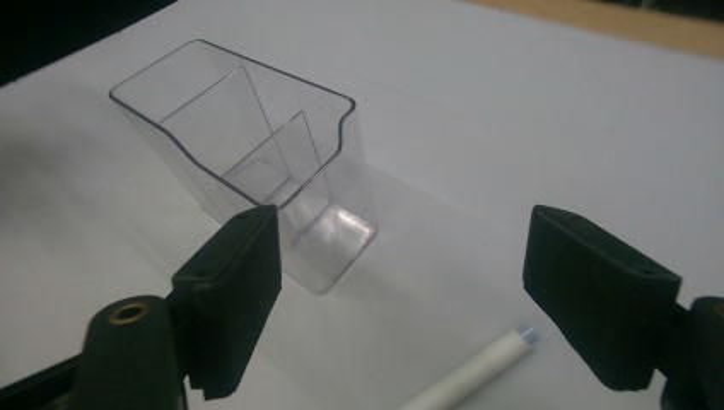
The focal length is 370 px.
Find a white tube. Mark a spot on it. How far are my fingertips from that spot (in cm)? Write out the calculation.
Where the fingertips would meet: at (390, 226), depth ≈ 11.2 cm
White tube: at (448, 392), depth ≈ 17.5 cm
Ahead = object depth − fingertip depth = 17.5 − 11.2 = 6.3 cm
Right of the fingertips ≈ 3.2 cm
Down from the fingertips ≈ 8.2 cm
Total distance = √(ahead² + right² + down²) = √(6.3² + 3.2² + 8.2²) = 10.8 cm
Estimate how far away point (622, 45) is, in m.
0.33
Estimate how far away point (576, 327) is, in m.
0.08
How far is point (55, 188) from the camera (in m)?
0.31
